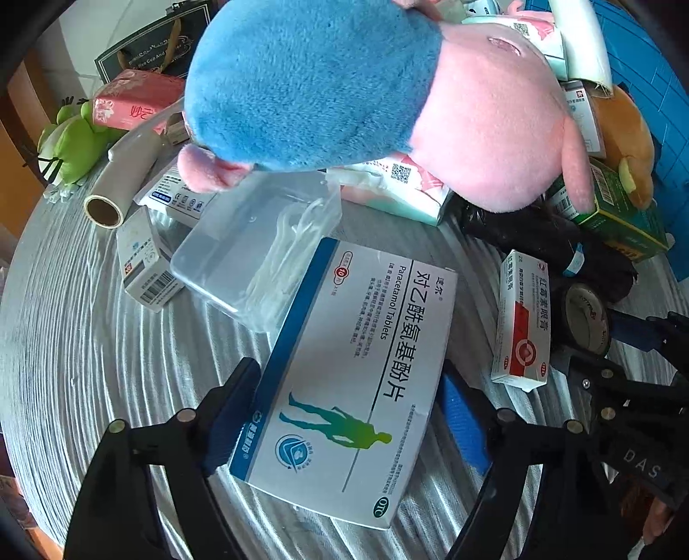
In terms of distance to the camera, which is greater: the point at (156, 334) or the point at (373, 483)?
The point at (156, 334) sits farther back.
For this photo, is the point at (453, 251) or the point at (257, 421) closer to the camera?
The point at (257, 421), by the look of it.
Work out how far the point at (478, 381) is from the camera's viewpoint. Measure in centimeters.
Close to 11.4 cm.
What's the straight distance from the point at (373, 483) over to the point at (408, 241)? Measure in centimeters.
Estimated: 12.6 cm.
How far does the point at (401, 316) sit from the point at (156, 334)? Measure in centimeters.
The distance is about 14.1 cm.
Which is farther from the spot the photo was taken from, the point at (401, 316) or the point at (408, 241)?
The point at (408, 241) is further.
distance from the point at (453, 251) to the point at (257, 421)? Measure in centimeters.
Looks like 13.4 cm.
